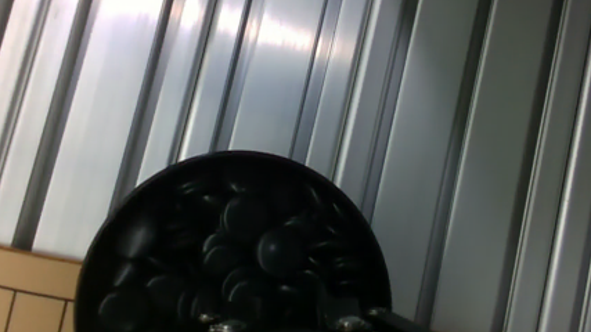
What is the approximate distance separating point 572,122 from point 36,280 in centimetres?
28.2

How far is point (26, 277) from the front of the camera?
29.9 cm

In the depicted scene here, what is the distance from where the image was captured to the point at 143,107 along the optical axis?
0.312 meters

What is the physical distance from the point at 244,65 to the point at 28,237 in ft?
0.439

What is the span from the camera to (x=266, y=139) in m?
0.317

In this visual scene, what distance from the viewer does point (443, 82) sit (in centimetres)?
32.7

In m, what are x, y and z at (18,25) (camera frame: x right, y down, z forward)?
(-0.137, -0.070, 0.309)

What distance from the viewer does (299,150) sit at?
1.044 feet

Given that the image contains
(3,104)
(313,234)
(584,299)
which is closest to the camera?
(313,234)

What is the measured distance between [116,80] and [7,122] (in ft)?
0.182

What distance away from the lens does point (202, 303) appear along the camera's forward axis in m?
0.269

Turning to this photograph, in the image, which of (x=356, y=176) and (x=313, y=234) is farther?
(x=356, y=176)

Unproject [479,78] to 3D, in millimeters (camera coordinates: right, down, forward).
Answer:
(97, -47, 329)

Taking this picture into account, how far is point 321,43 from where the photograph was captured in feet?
1.055

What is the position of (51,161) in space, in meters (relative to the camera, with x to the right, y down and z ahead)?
(-0.119, -0.003, 0.307)

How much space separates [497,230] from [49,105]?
0.771 ft

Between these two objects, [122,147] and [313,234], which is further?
[122,147]

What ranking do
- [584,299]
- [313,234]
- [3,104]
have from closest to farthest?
[313,234], [3,104], [584,299]

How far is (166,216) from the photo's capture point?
265mm

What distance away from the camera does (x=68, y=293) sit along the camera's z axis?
301 mm

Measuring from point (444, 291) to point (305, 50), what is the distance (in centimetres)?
14.2

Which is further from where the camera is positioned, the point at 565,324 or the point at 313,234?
the point at 565,324
